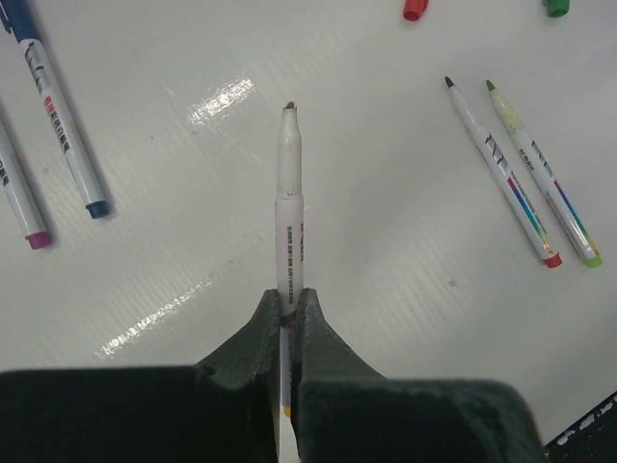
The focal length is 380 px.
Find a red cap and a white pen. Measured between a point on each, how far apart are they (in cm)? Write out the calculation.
Red cap: at (551, 262), depth ≈ 23.2 cm
White pen: at (492, 153), depth ≈ 22.6 cm
Gap in the image plane ≈ 7.8 cm
Depth gap = 23.2 − 22.6 = 0.6 cm
Straight-line distance = √(gap in the image plane² + depth gap²) = √(7.8² + 0.6²) = 7.8 cm
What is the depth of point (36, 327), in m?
0.21
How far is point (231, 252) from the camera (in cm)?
21.7
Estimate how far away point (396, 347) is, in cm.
22.8
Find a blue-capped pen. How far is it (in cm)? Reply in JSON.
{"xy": [22, 23], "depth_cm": 19.6}
